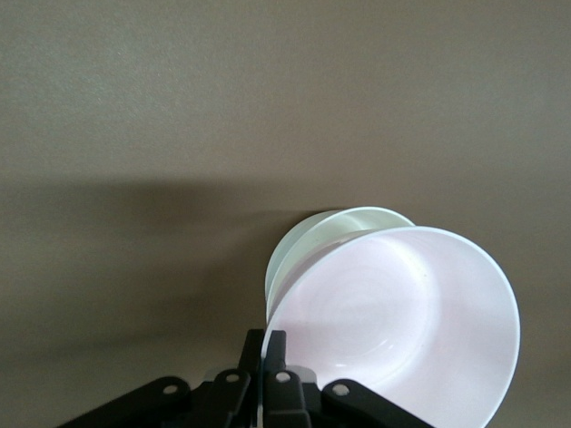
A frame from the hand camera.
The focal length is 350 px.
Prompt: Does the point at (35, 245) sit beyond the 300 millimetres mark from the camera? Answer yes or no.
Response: No.

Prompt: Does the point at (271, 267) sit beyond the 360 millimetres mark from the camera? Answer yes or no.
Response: No.

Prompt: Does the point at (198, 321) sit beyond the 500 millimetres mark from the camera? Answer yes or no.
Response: No.

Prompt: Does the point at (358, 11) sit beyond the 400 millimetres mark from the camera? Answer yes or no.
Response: No.

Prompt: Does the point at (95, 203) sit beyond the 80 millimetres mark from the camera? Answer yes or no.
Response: Yes.

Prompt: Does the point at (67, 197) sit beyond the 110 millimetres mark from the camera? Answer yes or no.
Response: Yes.

